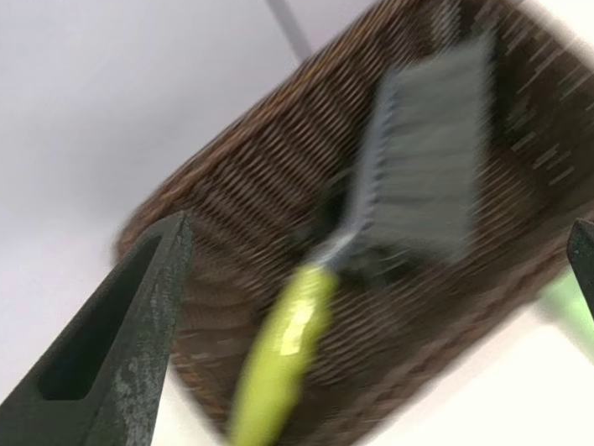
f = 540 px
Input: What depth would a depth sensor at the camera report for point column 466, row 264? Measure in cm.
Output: 37.3
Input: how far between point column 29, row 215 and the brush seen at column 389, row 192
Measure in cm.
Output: 21.0
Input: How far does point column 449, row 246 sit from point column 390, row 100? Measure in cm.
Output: 11.0
